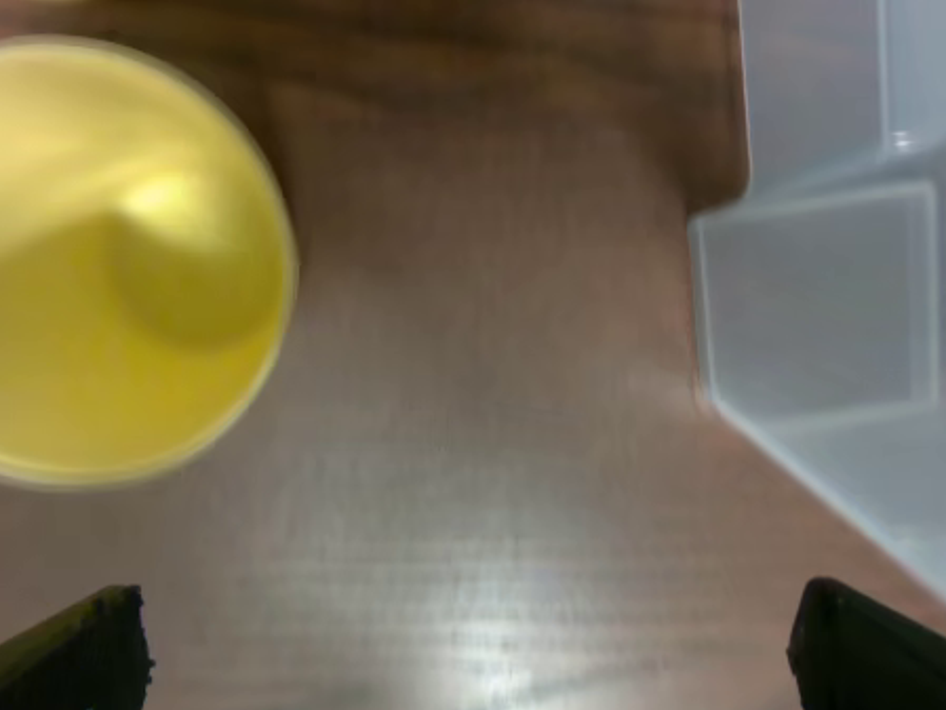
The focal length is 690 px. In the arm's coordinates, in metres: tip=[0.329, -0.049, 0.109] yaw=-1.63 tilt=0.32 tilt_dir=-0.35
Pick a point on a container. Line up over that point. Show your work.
Container: pixel (911, 340)
Spot straight below the gripper: (416, 428)
Offset right in the picture ≈ 0.161 m
Offset up in the picture ≈ 0.028 m
Picture right, in the arm's axes = (cos(yaw), sin(yaw)) = (cos(-1.63), sin(-1.63)) = (-0.059, -0.998)
Picture up, in the arm's axes = (-sin(yaw), cos(yaw)) = (0.998, -0.059)
Move = offset right × picture right + offset up × picture up = 0.161 × (-0.059, -0.998) + 0.028 × (0.998, -0.059) = (0.018, -0.162) m
Target = tip + move = (0.329, -0.049) + (0.018, -0.162) = (0.347, -0.211) m
Length of the move = √(0.018² + (-0.162)²) = 0.163 m
Lined up before moving (within 0.02 m)? 0.163 ≥ 0.02, so no
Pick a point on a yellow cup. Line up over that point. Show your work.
Yellow cup: pixel (60, 255)
Spot straight below the gripper: (416, 428)
Offset right in the picture ≈ -0.088 m
Offset up in the picture ≈ 0.051 m
Picture right, in the arm's axes = (cos(yaw), sin(yaw)) = (cos(-1.63), sin(-1.63)) = (-0.059, -0.998)
Picture up, in the arm's axes = (-sin(yaw), cos(yaw)) = (0.998, -0.059)
Move = offset right × picture right + offset up × picture up = -0.088 × (-0.059, -0.998) + 0.051 × (0.998, -0.059) = (0.056, 0.085) m
Target = tip + move = (0.329, -0.049) + (0.056, 0.085) = (0.385, 0.036) m
Length of the move = √(0.056² + 0.085²) = 0.102 m
Lined up before moving (within 0.02 m)? 0.102 ≥ 0.02, so no
